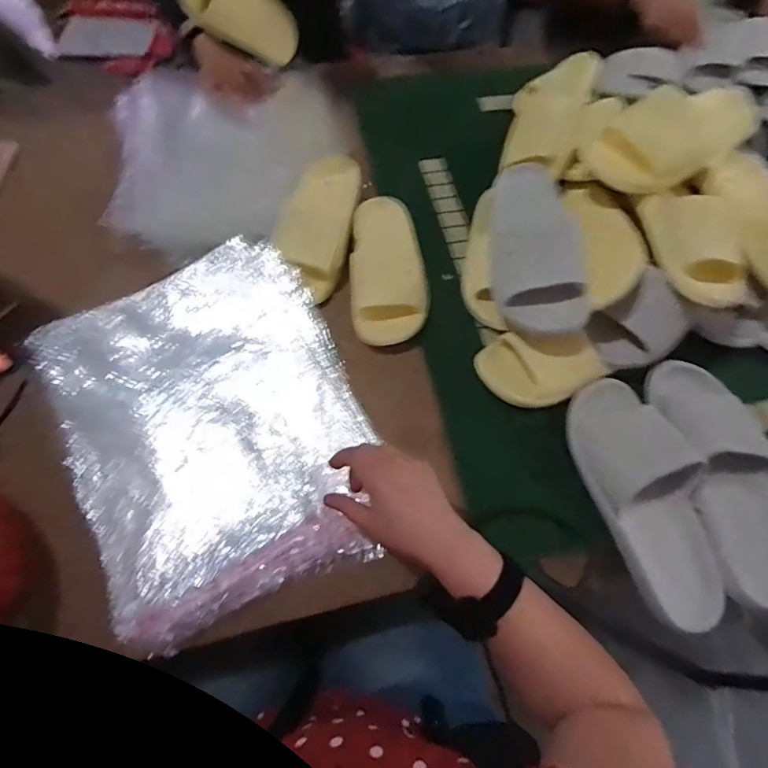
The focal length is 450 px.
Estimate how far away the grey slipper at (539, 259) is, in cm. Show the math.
Opposite edges: (521, 164), (546, 335)
Real size parallel to the image plane ≈ 22.4 cm
Size in the image = √((546 - 521)² + (335 - 164)²) = 173 px
Depth = focal length · real size / size in the image = 450 · 22.4 / 173 = 58.3 cm
